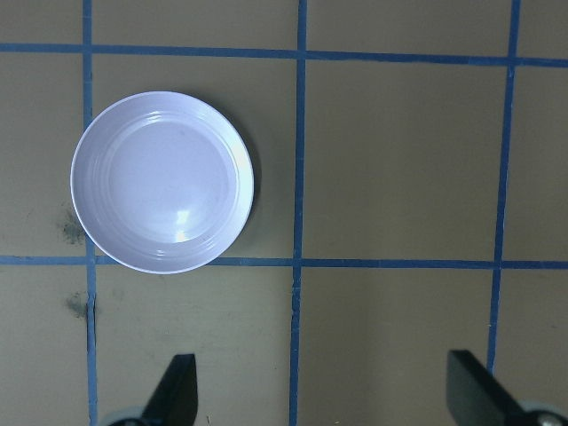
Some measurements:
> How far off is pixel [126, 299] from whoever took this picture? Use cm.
48.6 cm.
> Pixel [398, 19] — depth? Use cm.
47.0 cm.
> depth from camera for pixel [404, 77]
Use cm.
47.5 cm.
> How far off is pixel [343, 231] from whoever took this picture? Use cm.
48.6 cm.
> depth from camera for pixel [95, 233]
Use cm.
45.7 cm.
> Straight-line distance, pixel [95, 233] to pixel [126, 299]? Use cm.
8.8 cm.
